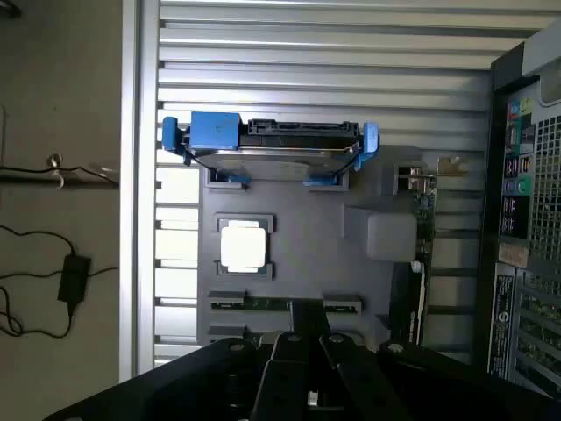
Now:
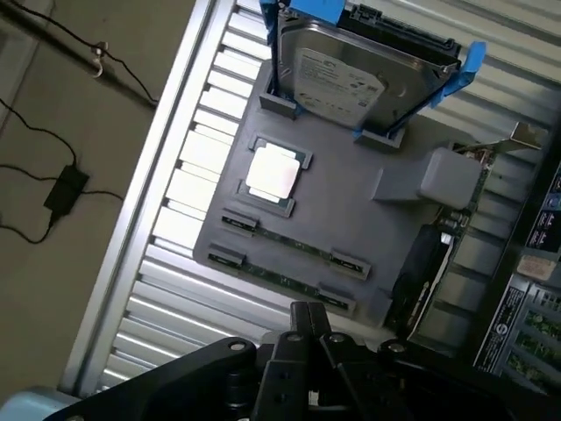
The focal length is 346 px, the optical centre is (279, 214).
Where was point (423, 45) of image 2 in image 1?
[322, 135]
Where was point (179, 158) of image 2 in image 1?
[155, 258]
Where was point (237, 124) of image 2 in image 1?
[196, 210]
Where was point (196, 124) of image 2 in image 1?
[160, 221]
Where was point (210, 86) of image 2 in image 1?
[161, 183]
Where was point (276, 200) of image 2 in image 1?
[255, 270]
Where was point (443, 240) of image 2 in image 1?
[414, 269]
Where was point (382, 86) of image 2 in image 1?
[305, 165]
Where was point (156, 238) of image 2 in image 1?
[160, 336]
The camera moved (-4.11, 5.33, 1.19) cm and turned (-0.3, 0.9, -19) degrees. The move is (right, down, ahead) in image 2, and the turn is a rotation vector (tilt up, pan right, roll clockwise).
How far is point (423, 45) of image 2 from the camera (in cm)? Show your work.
In image 1: (322, 135)
Lens distortion: small
Corrected for the turn = (322, 135) rotated by (0.3, -0.9, 19) degrees = (340, 151)
Parallax in y = 151 - 45 = 106 px
Pixels from centre = 151 - 214 = -63 px
Depth = (focal length * move down - pixels from centre * move ahead) / parallax = (346 * 5.33 - (-63) * 1.19) / 106 = (1844.18 - (-74.97)) / 106 = 1919.15 / 106 = 18.1 cm
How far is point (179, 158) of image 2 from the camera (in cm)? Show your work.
In image 1: (155, 258)
Lens distortion: small
Corrected for the turn = (155, 258) rotated by (0.3, -0.9, 19) degrees = (142, 213)
Parallax in y = 213 - 158 = 55 px
Pixels from centre = 213 - 214 = -1 px
Depth = (focal length * move down - pixels from centre * move ahead) / parallax = (346 * 5.33 - (-1) * 1.19) / 55 = (1844.18 - (-1.19)) / 55 = 1845.37 / 55 = 33.6 cm
